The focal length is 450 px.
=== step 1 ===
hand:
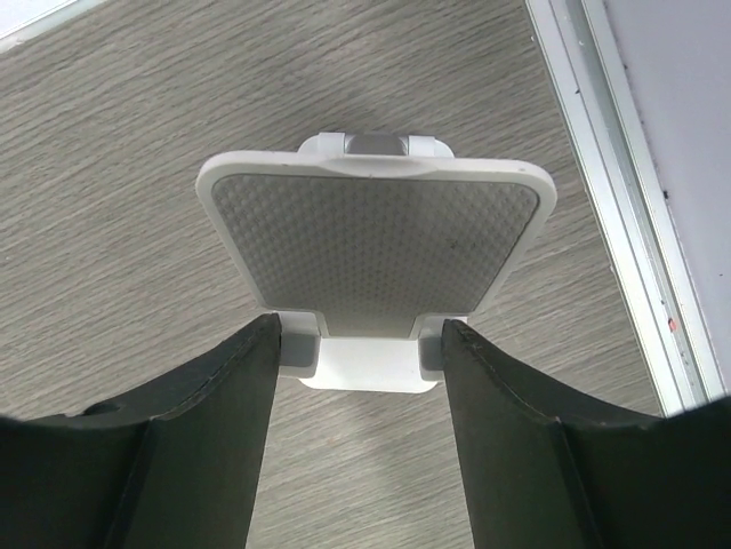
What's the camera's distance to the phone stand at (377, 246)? 10.7 cm.
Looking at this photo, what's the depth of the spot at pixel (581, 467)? 5.3 cm.
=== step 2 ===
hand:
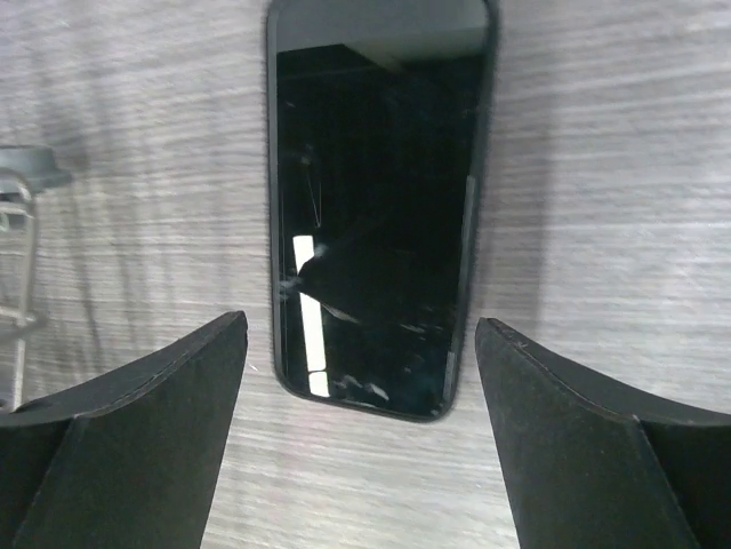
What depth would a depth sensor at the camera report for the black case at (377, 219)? 15.8 cm.
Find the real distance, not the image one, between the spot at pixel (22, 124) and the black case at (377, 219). 17.4 cm.
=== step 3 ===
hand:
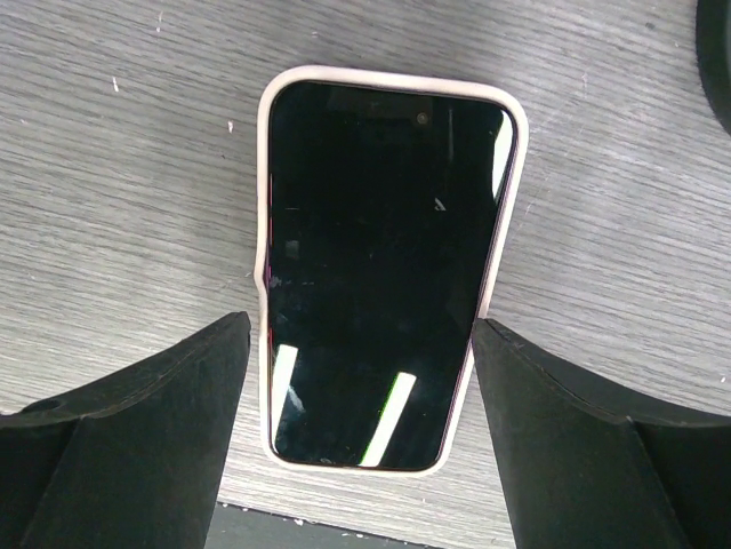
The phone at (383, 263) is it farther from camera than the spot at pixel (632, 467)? Yes.
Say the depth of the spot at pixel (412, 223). 14.0 cm.
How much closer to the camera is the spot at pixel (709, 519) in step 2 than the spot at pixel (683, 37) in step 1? 13.4 cm.
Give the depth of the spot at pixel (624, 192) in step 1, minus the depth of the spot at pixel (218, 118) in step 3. 10.1 cm.
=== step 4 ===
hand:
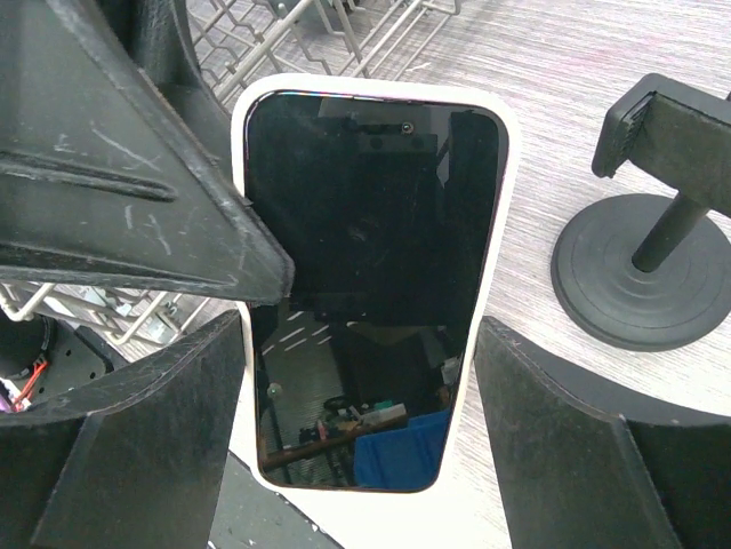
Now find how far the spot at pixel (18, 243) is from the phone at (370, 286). 8.8 cm.
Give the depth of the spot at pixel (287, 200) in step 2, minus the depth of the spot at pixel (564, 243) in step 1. -2.9 cm.
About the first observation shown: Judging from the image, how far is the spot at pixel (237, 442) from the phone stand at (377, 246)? 5.5 cm.
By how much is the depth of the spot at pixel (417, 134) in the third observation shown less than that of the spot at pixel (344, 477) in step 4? 4.0 cm.
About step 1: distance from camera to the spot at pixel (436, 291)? 12.5 cm.
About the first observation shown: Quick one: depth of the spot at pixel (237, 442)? 9.9 cm.
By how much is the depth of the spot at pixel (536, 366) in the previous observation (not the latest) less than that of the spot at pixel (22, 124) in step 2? 10.5 cm.
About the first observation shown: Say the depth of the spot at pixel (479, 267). 11.2 cm.
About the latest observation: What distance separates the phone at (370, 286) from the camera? 13.4 cm.
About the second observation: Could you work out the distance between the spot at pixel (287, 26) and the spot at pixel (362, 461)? 17.5 cm.
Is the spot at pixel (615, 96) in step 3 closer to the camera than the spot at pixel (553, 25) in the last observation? Yes.
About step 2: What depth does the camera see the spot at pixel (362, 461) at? 19.7 cm.
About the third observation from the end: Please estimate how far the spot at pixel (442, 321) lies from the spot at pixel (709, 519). 11.0 cm.
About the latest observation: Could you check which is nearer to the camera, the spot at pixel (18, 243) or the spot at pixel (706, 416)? The spot at pixel (706, 416).
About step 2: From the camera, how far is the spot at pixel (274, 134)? 16.4 cm.
